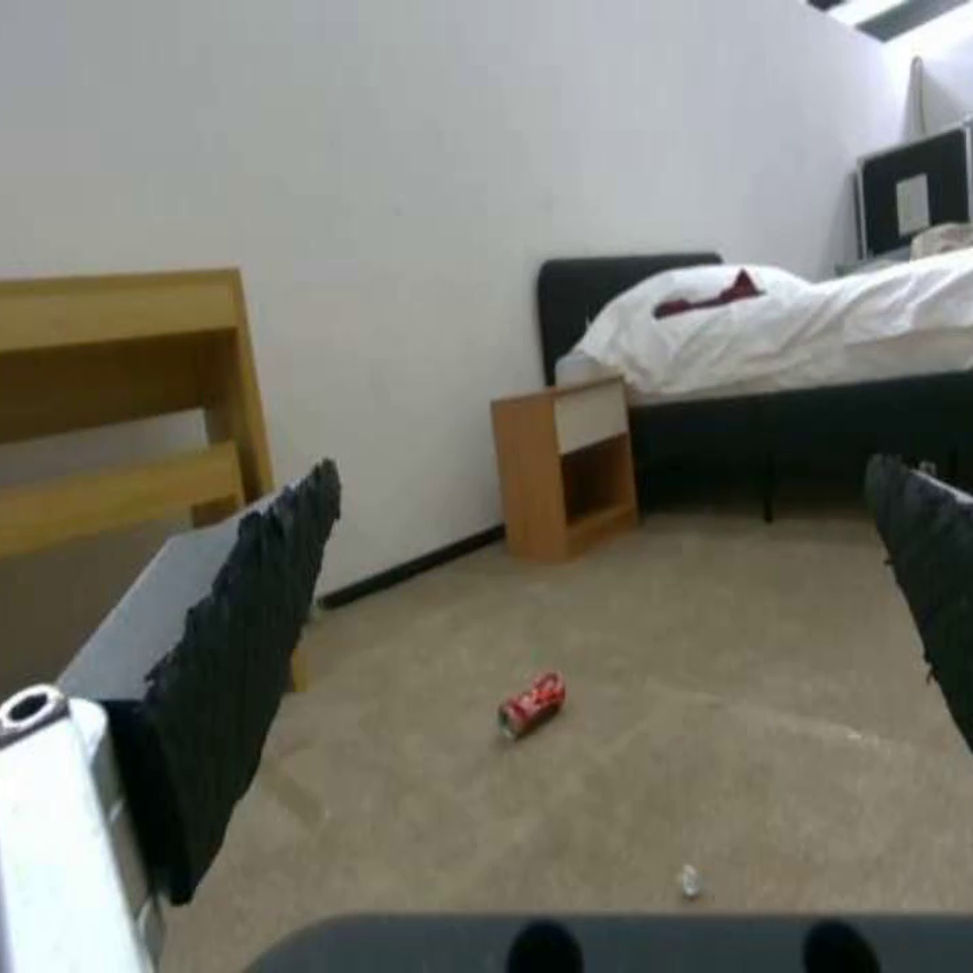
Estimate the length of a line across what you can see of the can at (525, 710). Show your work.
Real size ≈ 14.9 cm
Opposite edges: (502, 727), (565, 683)
Size in pixels = √((565 - 502)² + (727 - 683)²) = 77 px
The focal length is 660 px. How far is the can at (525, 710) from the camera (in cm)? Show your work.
Depth = focal length × real size / size in pixels = 660 × 14.9 / 77 = 127.7 cm
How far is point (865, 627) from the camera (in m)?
1.387
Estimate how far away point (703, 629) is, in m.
1.557
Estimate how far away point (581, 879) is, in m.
0.881
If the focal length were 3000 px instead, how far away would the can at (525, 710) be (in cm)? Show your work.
Depth = focal length × real size / size in pixels = 3000 × 14.9 / 77 = 580.5 cm
